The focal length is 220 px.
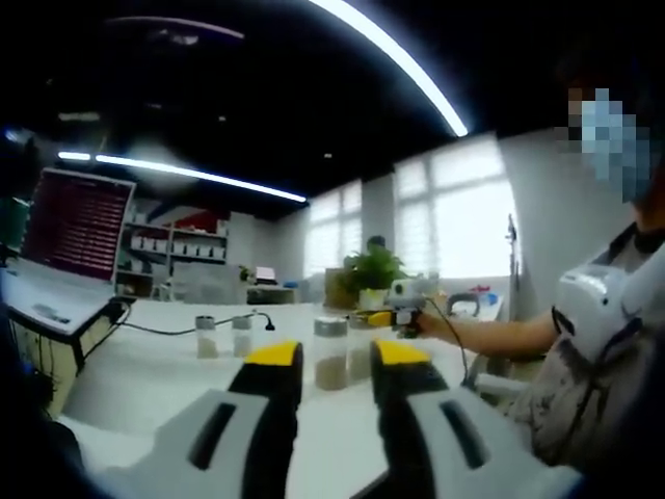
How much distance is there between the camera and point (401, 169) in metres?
3.084

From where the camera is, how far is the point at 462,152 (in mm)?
2325

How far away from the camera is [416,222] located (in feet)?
9.271

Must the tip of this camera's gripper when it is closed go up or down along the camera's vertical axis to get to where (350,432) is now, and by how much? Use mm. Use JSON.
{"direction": "down", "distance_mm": 172}

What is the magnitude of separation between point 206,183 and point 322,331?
4909 mm

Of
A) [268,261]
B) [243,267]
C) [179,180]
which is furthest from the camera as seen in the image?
[268,261]

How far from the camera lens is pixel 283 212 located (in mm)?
5832

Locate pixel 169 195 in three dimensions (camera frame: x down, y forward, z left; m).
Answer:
(-1.231, 4.005, 4.079)

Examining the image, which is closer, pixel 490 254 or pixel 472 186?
pixel 490 254

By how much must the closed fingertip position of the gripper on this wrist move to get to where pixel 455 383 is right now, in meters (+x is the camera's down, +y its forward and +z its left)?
(0.191, 0.164, -0.211)

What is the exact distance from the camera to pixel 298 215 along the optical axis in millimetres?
5181

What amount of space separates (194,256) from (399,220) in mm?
4303

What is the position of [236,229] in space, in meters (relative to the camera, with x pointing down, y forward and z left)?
(-0.438, 5.005, 2.540)

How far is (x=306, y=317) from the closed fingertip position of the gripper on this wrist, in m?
0.900

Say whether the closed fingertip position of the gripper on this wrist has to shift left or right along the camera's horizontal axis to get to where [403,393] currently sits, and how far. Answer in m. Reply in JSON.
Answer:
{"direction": "right", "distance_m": 0.026}

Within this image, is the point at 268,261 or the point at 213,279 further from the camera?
the point at 268,261

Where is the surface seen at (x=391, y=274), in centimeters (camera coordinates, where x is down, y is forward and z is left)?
(15.8, 118.7, -29.7)

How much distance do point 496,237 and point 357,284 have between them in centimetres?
184.4

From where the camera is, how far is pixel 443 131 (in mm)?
2538

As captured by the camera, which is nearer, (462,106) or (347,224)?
(462,106)

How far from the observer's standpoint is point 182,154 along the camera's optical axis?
2664 millimetres

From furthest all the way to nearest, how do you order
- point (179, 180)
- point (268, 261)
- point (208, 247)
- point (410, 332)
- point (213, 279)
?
point (268, 261)
point (208, 247)
point (179, 180)
point (213, 279)
point (410, 332)

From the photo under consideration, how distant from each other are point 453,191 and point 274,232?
4.562m

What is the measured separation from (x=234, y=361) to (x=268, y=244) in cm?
535.7

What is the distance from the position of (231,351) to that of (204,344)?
0.276 feet

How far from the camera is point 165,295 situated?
79.31 inches

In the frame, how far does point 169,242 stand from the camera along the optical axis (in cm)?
378.3
